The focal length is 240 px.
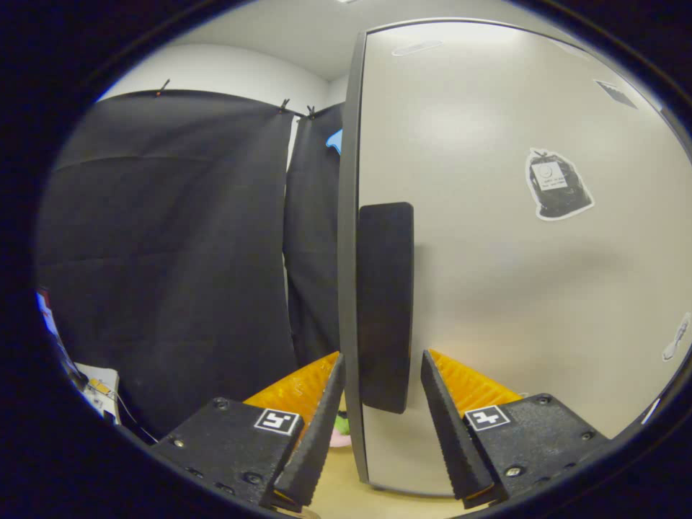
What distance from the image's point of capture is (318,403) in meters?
0.076

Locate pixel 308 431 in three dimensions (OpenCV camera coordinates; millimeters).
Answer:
(-15, 64, 56)

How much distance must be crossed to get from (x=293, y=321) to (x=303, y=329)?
0.103ft

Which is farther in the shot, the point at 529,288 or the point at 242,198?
the point at 242,198

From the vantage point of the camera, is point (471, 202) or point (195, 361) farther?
point (195, 361)

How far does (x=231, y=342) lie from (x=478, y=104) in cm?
58.6

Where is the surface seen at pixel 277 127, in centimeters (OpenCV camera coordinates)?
(-20.7, -42.0, 53.7)

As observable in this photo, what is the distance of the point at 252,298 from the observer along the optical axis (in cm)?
48.2

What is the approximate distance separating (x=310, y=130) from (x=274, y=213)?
318 mm

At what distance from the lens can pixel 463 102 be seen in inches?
4.59

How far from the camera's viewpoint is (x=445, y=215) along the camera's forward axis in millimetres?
132

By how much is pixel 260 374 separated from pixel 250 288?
234 mm

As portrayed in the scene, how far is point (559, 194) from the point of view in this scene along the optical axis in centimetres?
8.8

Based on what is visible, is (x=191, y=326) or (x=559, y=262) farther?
(x=191, y=326)

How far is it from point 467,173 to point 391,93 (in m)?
0.116

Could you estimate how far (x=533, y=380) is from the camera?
0.305ft

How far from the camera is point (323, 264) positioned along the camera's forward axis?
1.601 feet

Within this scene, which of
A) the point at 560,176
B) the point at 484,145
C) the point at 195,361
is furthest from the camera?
the point at 195,361

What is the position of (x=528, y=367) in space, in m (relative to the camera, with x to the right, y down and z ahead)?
(0.114, 0.080, 0.097)

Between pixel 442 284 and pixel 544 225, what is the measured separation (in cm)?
7.9

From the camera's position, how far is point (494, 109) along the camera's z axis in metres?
0.104

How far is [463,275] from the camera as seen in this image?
0.127 meters

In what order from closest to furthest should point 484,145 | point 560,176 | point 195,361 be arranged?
1. point 560,176
2. point 484,145
3. point 195,361
